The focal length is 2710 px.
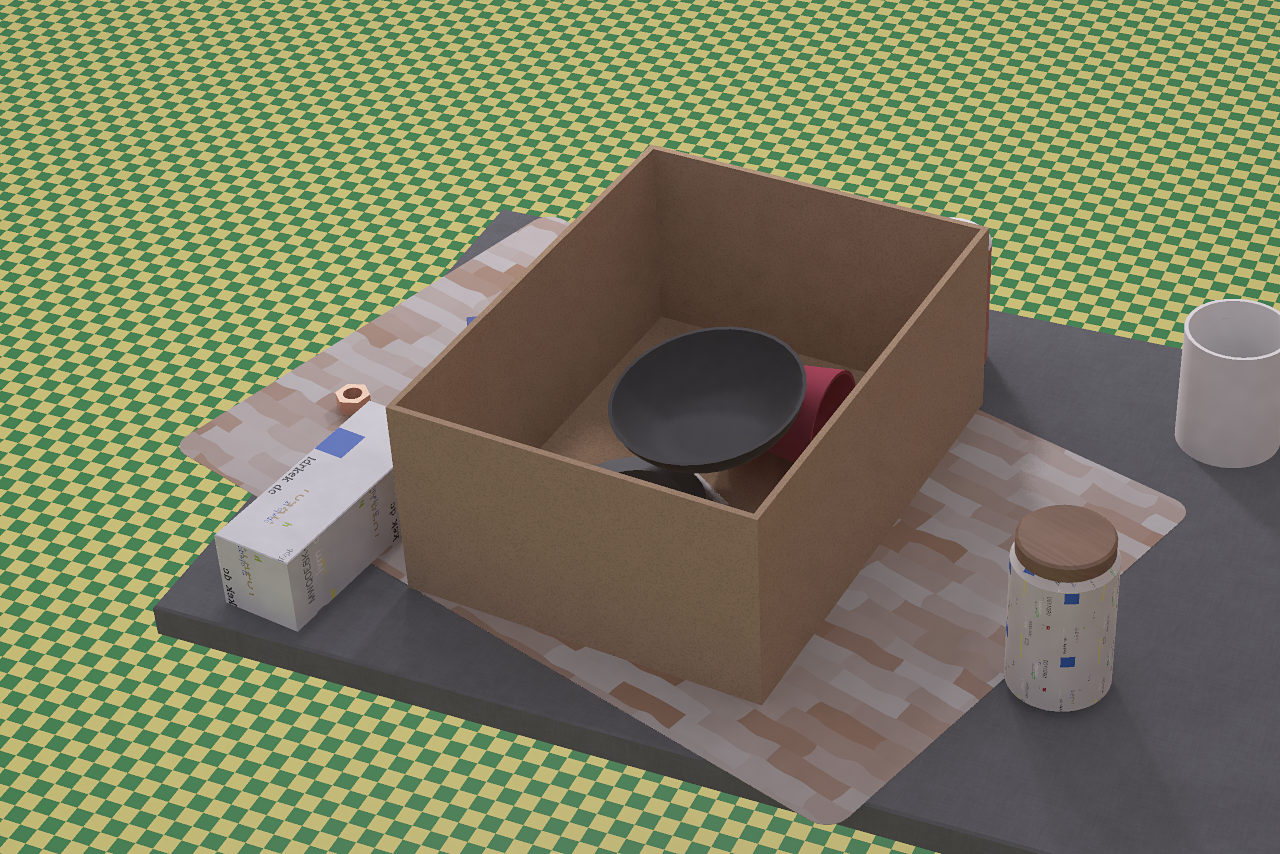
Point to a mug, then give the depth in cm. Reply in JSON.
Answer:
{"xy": [1230, 384], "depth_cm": 208.0}

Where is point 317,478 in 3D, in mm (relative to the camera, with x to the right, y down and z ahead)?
(-245, 39, 2060)

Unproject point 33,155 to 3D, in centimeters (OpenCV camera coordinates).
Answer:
(-87.2, -39.0, 389.9)

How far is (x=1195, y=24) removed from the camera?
4.049m

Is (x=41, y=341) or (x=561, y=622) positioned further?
(x=41, y=341)

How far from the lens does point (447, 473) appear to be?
1.962 m

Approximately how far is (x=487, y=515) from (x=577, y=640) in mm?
117

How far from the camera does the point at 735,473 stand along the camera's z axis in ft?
7.037

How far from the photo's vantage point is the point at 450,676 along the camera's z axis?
1975 millimetres

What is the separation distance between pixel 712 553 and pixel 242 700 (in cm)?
120.1

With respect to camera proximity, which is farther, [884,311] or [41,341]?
[41,341]

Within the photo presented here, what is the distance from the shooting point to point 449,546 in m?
2.006

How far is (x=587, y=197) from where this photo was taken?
147.23 inches

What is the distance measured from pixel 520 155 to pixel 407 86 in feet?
0.893

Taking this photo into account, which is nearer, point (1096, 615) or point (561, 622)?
point (1096, 615)

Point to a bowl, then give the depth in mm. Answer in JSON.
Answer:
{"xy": [708, 399], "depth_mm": 2122}

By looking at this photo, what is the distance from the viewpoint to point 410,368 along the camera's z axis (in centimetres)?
228.5

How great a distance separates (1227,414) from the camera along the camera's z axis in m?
2.097

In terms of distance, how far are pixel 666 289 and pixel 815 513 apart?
42.8 centimetres
